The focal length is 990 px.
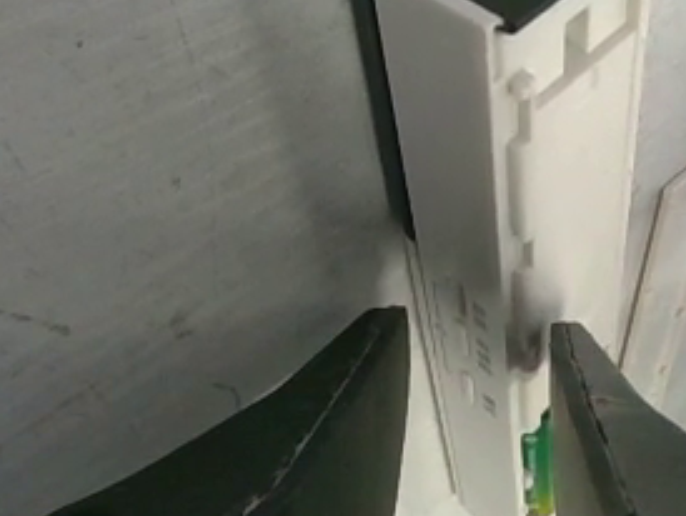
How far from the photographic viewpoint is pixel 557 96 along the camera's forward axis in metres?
0.11

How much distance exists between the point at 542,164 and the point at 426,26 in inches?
0.93

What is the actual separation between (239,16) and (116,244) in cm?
2.8

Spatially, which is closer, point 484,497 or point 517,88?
point 517,88

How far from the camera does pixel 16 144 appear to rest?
0.10m

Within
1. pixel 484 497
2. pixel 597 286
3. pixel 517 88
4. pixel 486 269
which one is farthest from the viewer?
pixel 484 497

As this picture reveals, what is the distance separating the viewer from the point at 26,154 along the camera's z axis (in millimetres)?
97

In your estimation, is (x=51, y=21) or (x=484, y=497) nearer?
(x=51, y=21)

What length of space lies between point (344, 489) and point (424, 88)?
0.05 meters

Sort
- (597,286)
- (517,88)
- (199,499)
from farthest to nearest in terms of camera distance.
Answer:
(597,286) > (517,88) > (199,499)

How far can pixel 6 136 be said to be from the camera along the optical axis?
0.309 feet

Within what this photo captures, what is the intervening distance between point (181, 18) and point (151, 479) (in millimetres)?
44

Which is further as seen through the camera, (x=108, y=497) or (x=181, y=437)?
(x=181, y=437)

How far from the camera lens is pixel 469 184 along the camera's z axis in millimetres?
121

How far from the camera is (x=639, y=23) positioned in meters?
0.12

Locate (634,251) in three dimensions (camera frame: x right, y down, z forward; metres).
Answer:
(0.068, -0.001, 0.222)

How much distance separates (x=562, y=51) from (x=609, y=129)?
23 millimetres

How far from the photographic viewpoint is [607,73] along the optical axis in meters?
0.12

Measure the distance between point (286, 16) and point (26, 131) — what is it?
30 mm

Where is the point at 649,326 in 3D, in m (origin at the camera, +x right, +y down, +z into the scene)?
(0.082, 0.019, 0.257)

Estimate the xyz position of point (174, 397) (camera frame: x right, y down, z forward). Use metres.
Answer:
(-0.021, 0.018, 0.133)

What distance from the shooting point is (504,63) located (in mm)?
101

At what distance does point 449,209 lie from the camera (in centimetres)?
12.9
